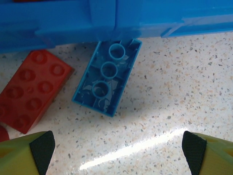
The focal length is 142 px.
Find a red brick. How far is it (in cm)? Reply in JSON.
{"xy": [31, 89], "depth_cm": 10.7}
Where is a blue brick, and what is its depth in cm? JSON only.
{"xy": [107, 78], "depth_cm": 10.5}
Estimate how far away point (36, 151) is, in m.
0.074
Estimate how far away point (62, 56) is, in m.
0.127
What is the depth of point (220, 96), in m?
0.151
